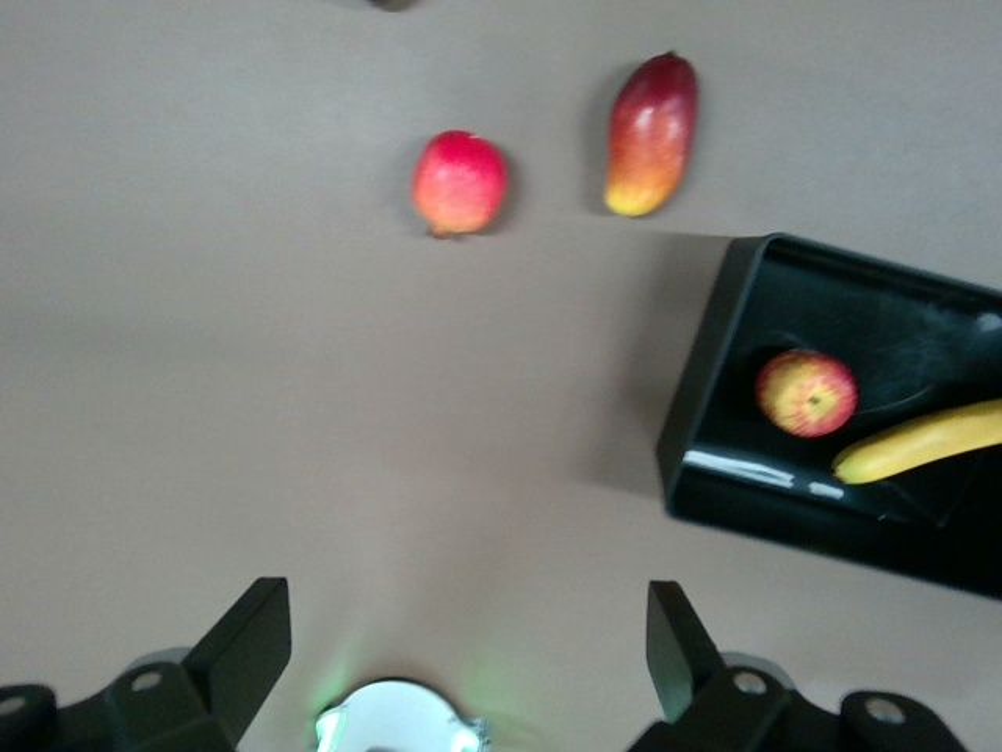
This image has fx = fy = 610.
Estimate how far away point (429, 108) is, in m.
0.515
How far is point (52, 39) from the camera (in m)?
0.517
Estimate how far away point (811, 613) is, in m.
0.646
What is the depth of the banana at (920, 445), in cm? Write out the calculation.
Physical size: about 3.8 cm
Edges: (913, 420), (925, 462)
Size in pixels = sqrt((925 - 913)^2 + (462 - 420)^2) = 44 px
Distance = focal length * physical size / size in pixels = 610 * 3.8 / 44 = 52.7 cm
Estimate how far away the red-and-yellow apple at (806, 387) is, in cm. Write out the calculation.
Physical size: about 7.4 cm
Edges: (806, 350), (806, 436)
Size in pixels = 436 - 350 = 86 px
Distance = focal length * physical size / size in pixels = 610 * 7.4 / 86 = 52.5 cm
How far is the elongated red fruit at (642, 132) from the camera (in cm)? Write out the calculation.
Physical size: about 6.5 cm
Edges: (609, 128), (692, 140)
Size in pixels = sqrt((692 - 609)^2 + (140 - 128)^2) = 84 px
Distance = focal length * physical size / size in pixels = 610 * 6.5 / 84 = 47.2 cm
